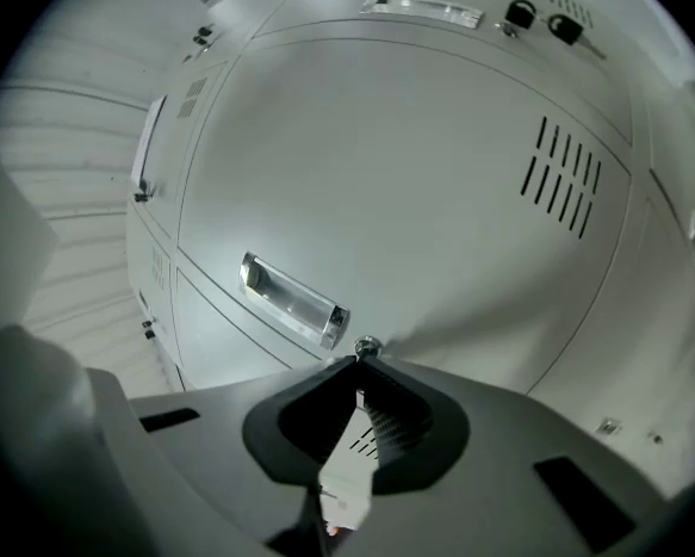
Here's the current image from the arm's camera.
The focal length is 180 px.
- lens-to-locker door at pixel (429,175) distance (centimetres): 9
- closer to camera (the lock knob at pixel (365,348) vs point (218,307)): lock knob at pixel (365,348)
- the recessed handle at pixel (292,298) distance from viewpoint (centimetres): 14
